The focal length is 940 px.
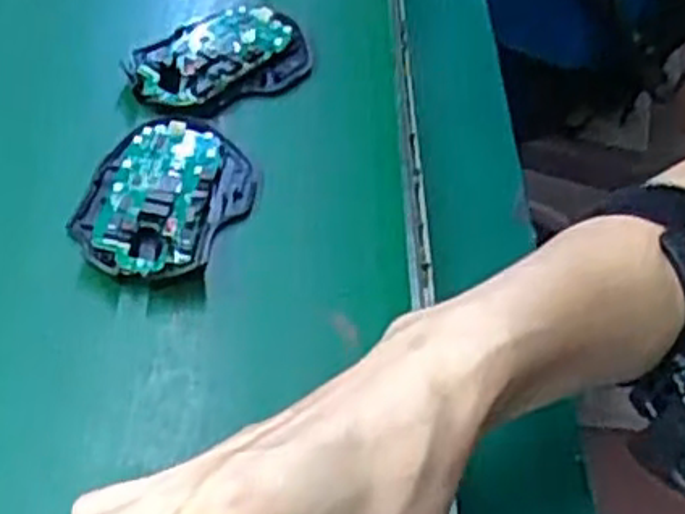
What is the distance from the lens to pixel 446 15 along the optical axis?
1.812 feet

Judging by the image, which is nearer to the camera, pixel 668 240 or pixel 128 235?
pixel 668 240

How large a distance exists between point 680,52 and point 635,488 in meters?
0.554

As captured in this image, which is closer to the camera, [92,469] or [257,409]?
[92,469]

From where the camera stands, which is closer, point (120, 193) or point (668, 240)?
point (668, 240)

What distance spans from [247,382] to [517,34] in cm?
64.1

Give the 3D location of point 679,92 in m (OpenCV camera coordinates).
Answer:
(0.340, -0.167, 1.069)

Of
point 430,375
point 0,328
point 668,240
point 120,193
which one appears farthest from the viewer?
point 120,193

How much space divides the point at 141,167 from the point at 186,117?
0.140ft

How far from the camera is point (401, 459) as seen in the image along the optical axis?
271 mm

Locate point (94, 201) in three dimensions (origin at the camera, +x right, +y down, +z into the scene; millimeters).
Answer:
(-115, -26, 429)

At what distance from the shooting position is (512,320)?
0.972 ft

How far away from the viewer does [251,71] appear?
0.515m

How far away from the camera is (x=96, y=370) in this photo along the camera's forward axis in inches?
14.52

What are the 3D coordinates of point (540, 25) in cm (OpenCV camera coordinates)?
(17.7, -21.3, 93.5)

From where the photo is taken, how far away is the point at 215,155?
45.9cm

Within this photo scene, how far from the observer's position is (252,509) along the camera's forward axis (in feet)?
0.839

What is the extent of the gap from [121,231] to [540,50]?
65.5 centimetres

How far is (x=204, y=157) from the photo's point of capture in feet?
1.498

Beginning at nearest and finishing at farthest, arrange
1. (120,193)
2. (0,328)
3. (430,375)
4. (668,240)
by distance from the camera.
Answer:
(430,375) → (668,240) → (0,328) → (120,193)

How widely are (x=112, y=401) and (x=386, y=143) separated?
1.299ft

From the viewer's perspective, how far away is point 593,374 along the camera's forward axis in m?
0.324

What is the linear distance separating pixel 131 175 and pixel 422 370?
8.10 inches
